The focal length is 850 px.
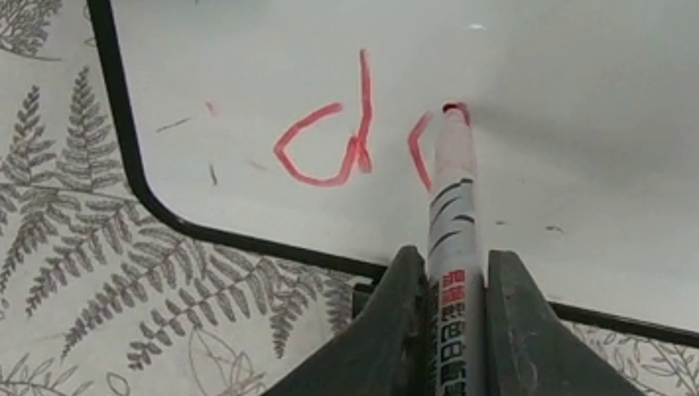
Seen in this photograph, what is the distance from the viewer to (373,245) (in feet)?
0.772

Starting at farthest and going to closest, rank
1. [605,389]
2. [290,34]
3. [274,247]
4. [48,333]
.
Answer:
[48,333]
[274,247]
[290,34]
[605,389]

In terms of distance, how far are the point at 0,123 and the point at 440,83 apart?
172mm

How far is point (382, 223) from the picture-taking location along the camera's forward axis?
0.229 m

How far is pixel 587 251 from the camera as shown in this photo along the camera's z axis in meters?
0.213

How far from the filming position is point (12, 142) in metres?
0.298

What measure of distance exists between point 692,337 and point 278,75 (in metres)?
0.130

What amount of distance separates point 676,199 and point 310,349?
122 mm

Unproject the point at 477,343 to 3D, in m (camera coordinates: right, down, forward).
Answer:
(0.018, 0.020, 0.117)

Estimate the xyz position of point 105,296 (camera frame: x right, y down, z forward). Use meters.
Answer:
(-0.075, 0.030, 0.279)

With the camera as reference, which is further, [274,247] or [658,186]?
[274,247]

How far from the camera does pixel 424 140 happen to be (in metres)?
0.207

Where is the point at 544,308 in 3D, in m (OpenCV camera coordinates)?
(0.026, 0.015, 0.113)

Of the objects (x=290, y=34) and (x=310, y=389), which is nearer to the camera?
(x=310, y=389)

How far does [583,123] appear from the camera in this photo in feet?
0.619

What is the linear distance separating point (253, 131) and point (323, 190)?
24mm

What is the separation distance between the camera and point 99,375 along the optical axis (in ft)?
0.895

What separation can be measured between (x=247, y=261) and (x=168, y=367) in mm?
39

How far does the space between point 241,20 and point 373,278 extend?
8.5 cm

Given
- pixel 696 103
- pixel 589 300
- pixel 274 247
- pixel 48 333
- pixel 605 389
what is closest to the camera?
pixel 605 389

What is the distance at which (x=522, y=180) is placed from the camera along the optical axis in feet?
0.673

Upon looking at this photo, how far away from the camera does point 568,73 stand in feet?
0.597

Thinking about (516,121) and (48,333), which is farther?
(48,333)
